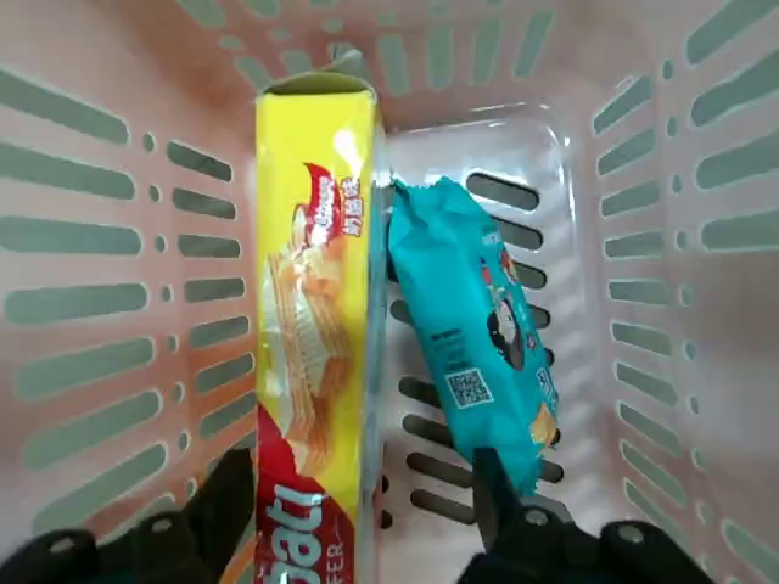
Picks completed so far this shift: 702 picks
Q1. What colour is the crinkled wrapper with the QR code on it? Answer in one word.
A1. Teal

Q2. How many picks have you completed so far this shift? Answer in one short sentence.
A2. I have completed 702 picks so far this shift.

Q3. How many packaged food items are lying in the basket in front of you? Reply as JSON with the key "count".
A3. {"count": 2}

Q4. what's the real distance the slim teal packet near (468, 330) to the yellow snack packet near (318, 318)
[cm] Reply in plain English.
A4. It's about 6.6 cm.

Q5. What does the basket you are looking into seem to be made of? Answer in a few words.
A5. Moulded plastic

